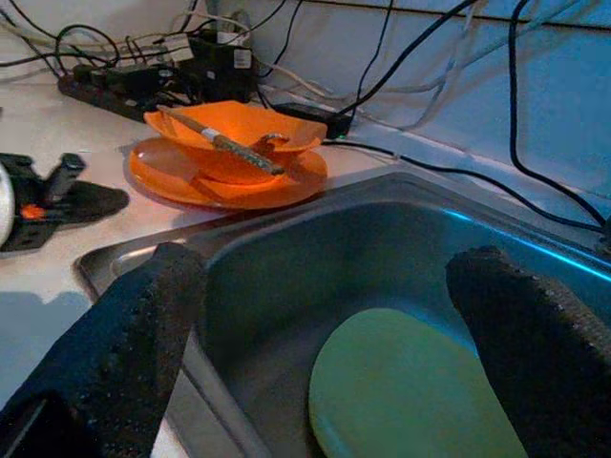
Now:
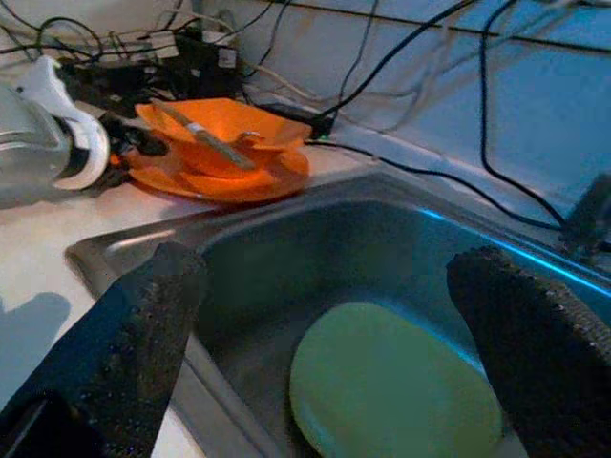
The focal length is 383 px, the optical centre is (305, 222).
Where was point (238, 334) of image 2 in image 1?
[255, 344]
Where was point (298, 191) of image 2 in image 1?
[316, 194]
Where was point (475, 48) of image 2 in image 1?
[503, 37]
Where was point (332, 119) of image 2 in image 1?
[350, 118]
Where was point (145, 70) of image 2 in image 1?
[160, 73]
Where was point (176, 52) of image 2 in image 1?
[190, 55]
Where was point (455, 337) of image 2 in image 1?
hidden
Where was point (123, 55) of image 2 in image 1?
[139, 60]
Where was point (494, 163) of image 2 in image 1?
[524, 160]
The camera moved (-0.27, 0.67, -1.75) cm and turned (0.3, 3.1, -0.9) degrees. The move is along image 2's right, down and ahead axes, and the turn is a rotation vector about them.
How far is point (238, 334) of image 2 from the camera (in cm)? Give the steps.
Same point in image 1: (255, 344)
Lens distortion: small
Corrected for the turn = (255, 344) rotated by (-0.3, -3.1, 0.9) degrees = (232, 346)
Parallax in y = 346 - 334 = 12 px
Pixels from centre = 346 - 222 = 124 px
Depth = (focal length * move down - pixels from centre * move ahead) / parallax = (383 * 0.67 - 124 * (-1.75)) / 12 = (256.61 - (-217)) / 12 = 473.61 / 12 = 39.5 cm
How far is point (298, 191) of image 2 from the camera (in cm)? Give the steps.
Same point in image 1: (316, 194)
Lens distortion: small
Corrected for the turn = (316, 194) rotated by (-0.3, -3.1, 0.9) degrees = (296, 196)
Parallax in y = 196 - 191 = 5 px, too small to triangulate
Depth ≈ 45.2 cm
